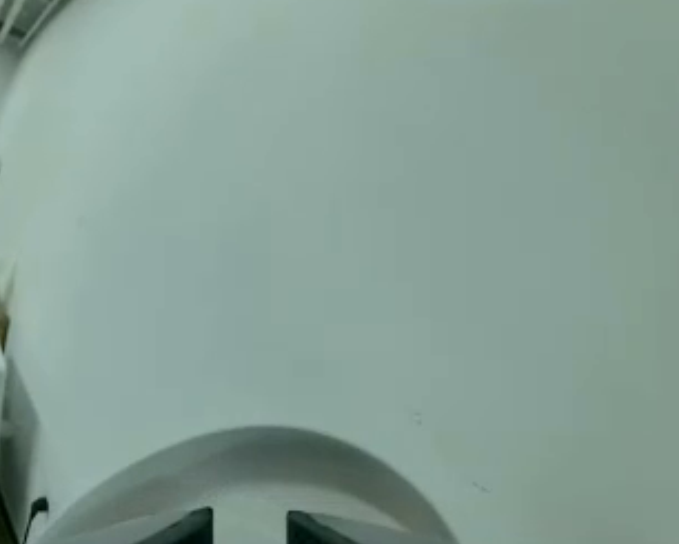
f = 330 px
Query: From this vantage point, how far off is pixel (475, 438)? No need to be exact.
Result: The camera is 22 centimetres from pixel (475, 438).
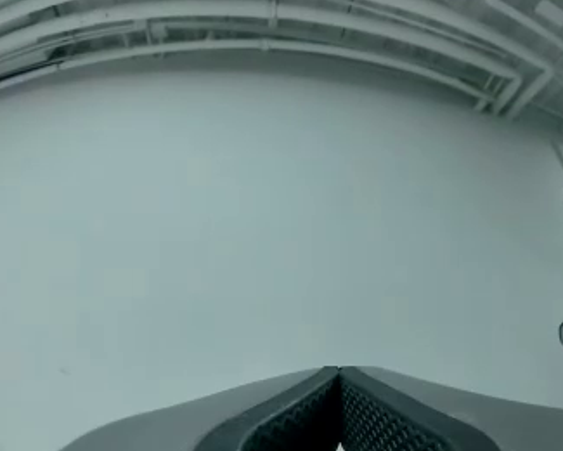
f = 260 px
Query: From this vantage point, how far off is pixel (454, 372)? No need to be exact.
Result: The camera is 67 centimetres from pixel (454, 372).
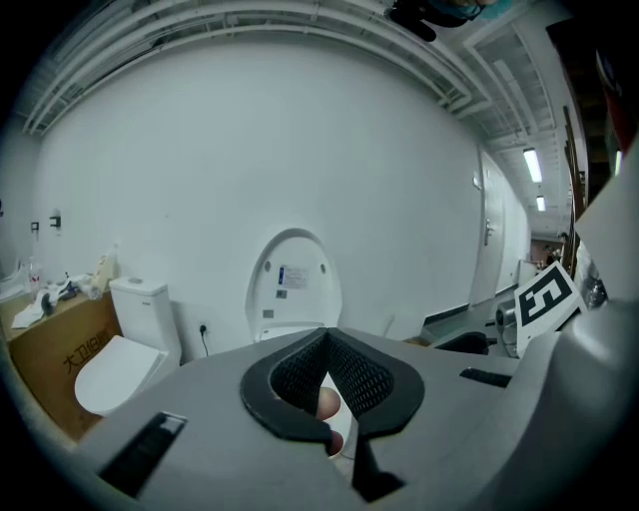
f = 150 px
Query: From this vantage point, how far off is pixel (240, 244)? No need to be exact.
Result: The camera is 70 centimetres from pixel (240, 244).
